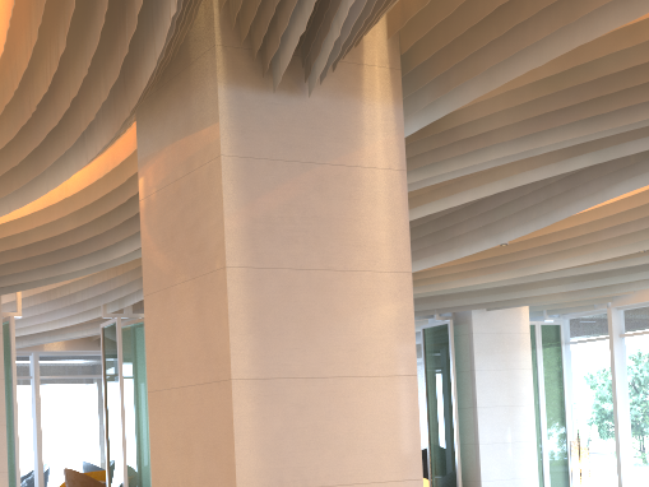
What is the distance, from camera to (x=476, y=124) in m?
8.43

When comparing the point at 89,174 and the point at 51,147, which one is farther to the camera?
the point at 89,174

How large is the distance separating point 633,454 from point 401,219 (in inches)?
549

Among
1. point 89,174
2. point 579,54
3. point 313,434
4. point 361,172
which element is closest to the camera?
point 313,434

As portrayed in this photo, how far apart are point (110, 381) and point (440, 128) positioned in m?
9.52

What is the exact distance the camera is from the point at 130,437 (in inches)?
661

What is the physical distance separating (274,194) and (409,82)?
138 cm

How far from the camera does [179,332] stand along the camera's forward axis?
6.81m

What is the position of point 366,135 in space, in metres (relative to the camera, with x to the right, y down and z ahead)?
(0.25, -0.63, 6.90)

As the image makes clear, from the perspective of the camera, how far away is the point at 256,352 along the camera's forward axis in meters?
6.28

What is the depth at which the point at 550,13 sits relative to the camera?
6.15m

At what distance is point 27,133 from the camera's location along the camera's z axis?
8244 millimetres

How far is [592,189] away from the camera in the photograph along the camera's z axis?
1033cm

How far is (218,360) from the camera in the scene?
632 centimetres

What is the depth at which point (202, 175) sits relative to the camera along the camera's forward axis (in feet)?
21.6

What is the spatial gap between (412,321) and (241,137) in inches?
59.5

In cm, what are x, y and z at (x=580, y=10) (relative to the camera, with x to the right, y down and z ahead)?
(128, -115, 593)

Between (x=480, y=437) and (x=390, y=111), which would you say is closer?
(x=390, y=111)

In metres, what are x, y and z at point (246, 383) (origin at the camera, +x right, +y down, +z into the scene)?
(-0.43, 0.77, 6.21)

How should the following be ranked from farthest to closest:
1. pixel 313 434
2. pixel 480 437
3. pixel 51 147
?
pixel 480 437 > pixel 51 147 > pixel 313 434

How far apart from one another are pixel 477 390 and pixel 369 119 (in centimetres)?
1271

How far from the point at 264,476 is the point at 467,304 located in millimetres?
12290
